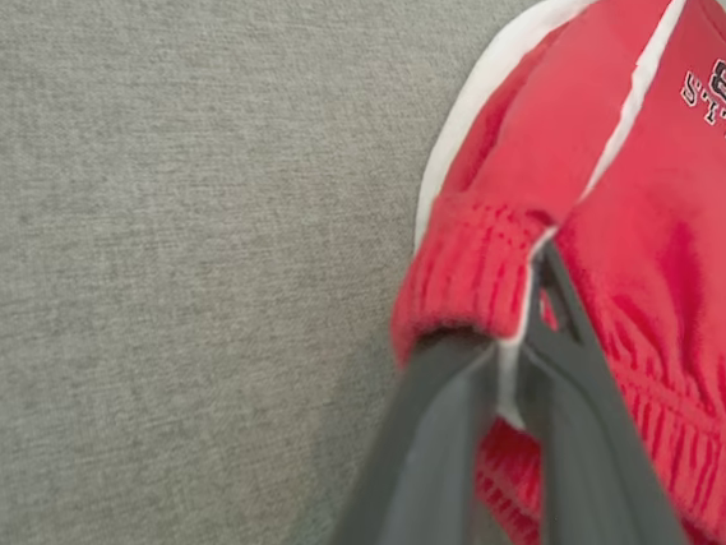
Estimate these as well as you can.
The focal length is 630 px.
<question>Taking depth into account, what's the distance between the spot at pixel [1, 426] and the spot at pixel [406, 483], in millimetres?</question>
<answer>Just about 98 mm.</answer>
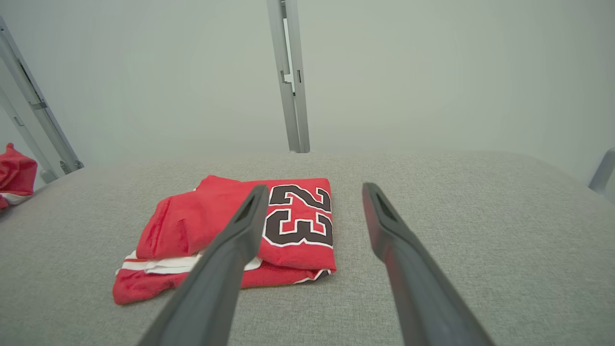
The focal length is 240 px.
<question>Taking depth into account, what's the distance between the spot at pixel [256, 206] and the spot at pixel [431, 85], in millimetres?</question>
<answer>Just about 721 mm.</answer>
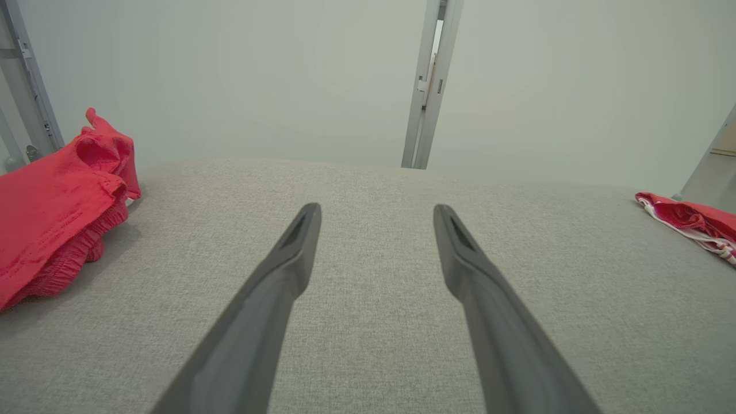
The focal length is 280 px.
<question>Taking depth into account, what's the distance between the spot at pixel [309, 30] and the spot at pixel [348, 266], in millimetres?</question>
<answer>Just about 632 mm.</answer>
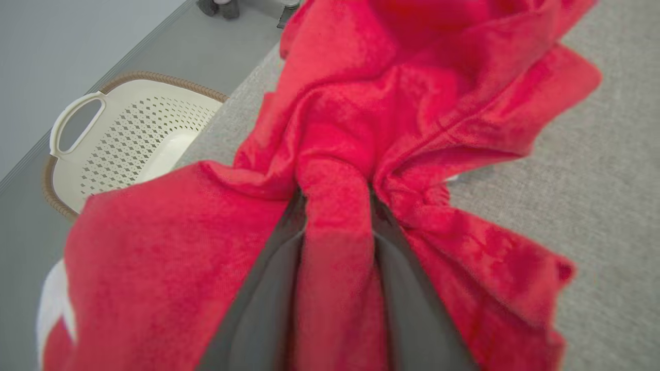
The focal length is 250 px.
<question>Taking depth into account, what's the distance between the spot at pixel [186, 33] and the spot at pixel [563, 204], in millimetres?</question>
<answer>Just about 889 mm.</answer>
